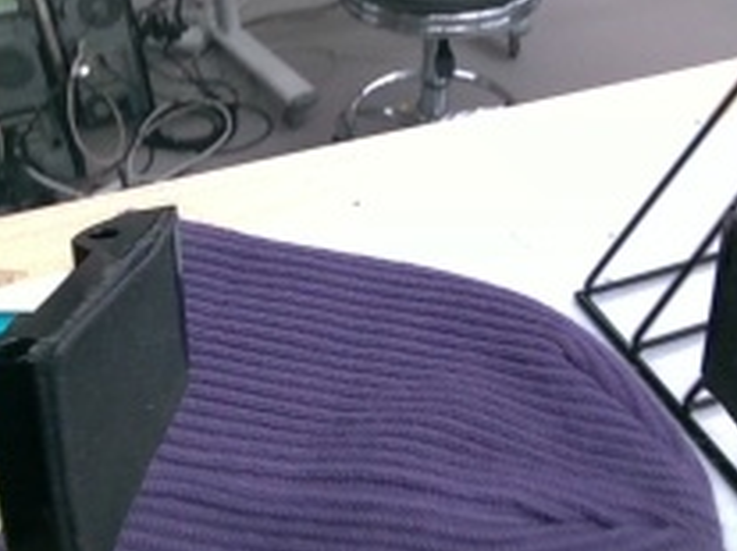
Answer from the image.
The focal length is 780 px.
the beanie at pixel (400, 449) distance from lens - 24.5 centimeters
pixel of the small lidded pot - Small lidded pot not found
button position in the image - No button visible
